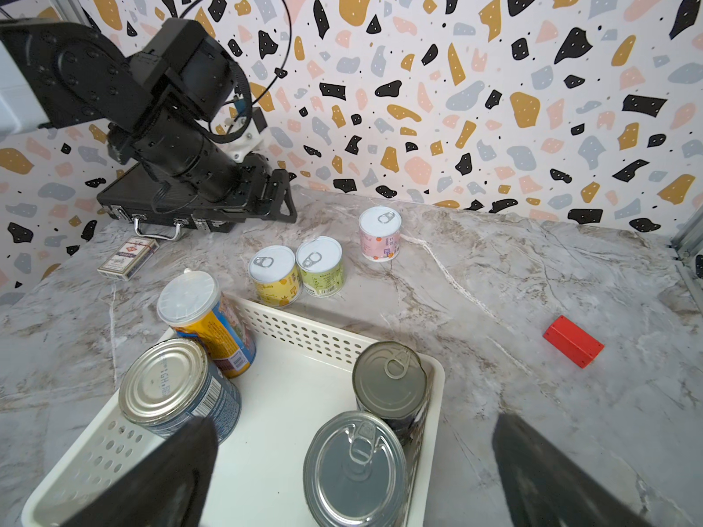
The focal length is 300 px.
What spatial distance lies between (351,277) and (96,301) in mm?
452

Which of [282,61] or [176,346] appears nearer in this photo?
[176,346]

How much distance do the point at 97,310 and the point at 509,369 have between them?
0.664 metres

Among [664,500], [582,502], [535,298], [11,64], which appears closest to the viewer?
[582,502]

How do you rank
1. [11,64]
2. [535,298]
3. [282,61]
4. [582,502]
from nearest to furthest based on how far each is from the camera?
[582,502], [11,64], [535,298], [282,61]

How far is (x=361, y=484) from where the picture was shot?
239mm

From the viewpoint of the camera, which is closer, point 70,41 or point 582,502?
point 582,502

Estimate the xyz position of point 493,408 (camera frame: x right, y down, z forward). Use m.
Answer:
(0.178, 0.169, 0.369)

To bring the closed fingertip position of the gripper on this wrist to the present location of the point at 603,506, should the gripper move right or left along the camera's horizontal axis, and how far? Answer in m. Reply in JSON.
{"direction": "right", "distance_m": 0.049}

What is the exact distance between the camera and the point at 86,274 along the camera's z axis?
57.6 cm

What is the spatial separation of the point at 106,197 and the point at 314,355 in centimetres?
56.5

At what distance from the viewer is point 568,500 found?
6.5 centimetres

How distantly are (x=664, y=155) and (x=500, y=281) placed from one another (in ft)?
1.070

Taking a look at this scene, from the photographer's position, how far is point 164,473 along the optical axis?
7.4 cm

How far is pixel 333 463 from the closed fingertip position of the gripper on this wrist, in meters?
0.188

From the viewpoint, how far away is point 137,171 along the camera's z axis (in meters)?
0.689

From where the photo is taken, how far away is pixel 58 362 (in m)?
0.459

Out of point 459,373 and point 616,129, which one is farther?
point 616,129

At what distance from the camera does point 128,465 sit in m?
0.350

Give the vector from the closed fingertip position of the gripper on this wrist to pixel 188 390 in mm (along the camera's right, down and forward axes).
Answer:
(-164, 68, 203)

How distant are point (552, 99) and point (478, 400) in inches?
17.84

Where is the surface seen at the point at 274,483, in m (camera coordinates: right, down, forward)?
(-0.086, 0.230, 0.335)

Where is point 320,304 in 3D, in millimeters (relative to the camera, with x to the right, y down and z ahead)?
(-52, 63, 492)

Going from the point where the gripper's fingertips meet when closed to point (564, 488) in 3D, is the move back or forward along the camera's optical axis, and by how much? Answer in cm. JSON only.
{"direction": "back", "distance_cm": 2.9}

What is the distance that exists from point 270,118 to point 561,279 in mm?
635

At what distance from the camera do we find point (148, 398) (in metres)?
0.296

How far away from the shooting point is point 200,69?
28.5cm
